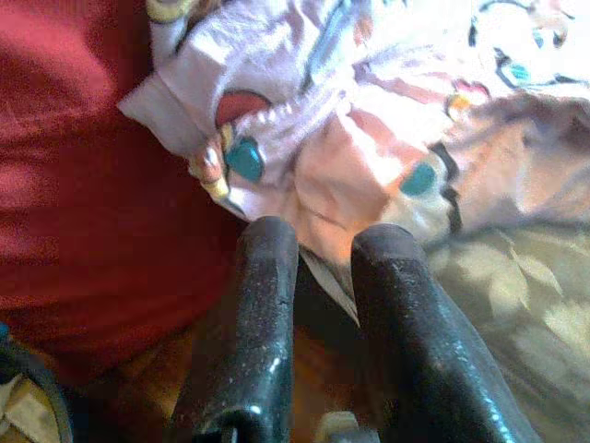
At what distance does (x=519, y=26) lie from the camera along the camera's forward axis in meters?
0.437

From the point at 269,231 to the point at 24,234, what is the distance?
1.131ft

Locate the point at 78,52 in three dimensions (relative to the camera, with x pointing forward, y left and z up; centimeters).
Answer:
(26.7, 15.7, 12.3)

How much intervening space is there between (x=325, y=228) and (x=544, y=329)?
199mm

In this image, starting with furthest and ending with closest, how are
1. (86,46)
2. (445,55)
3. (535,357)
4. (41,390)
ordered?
(41,390) → (445,55) → (535,357) → (86,46)

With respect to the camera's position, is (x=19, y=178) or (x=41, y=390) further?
(x=41, y=390)

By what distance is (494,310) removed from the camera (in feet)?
1.042

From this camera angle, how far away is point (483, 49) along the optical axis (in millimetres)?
401

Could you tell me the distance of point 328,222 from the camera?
32.3 cm

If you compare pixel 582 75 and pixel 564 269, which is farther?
pixel 582 75

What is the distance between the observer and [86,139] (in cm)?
31.8

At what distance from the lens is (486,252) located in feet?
1.024

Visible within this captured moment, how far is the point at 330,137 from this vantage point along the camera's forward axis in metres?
0.328

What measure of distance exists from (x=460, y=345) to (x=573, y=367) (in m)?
0.334

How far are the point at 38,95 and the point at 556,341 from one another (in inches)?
17.35

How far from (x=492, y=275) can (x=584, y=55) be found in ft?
0.997

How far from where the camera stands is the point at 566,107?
0.913ft

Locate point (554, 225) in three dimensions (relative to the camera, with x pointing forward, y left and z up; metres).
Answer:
(0.305, -0.215, -0.003)

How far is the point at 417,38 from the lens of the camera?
39.5 centimetres

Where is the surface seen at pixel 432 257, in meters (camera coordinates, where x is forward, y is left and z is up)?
(0.324, -0.120, -0.031)

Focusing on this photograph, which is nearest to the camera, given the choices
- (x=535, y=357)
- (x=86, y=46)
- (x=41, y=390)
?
(x=86, y=46)

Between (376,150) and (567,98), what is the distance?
0.143 meters

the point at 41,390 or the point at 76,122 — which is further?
the point at 41,390
